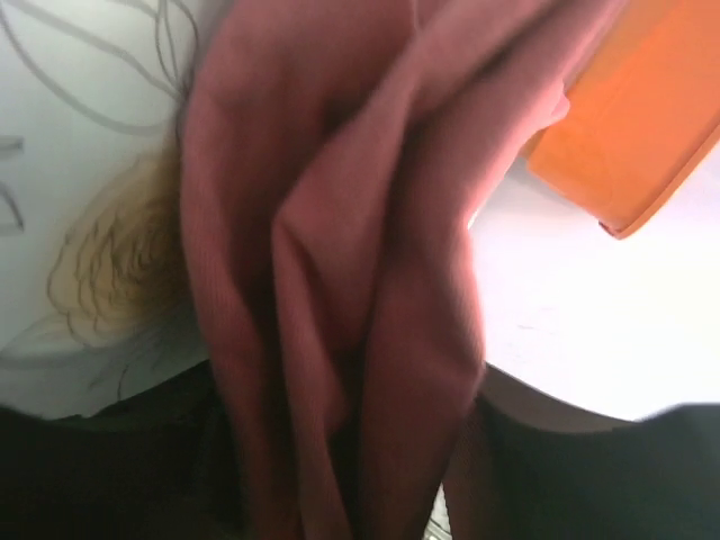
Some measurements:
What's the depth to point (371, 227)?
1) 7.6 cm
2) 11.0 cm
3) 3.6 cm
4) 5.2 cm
1

